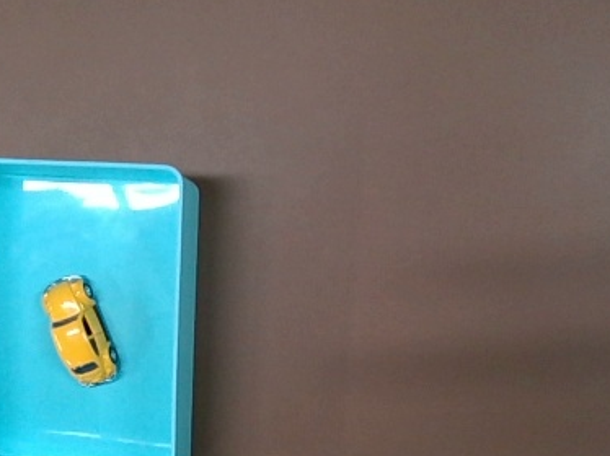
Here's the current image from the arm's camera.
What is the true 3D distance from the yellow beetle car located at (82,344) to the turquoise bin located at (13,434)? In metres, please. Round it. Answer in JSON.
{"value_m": 0.15}

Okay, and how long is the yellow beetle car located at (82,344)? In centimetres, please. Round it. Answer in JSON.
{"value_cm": 11}

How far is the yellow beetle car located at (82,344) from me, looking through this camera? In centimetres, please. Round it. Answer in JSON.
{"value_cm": 61}

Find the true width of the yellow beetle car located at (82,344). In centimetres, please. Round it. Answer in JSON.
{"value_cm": 5}

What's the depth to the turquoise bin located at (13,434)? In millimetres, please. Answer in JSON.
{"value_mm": 678}

